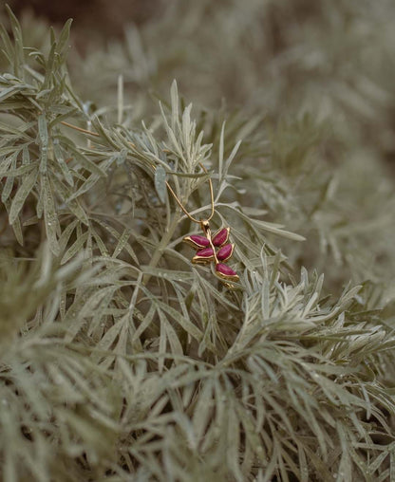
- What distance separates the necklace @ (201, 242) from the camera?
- 0.347 m
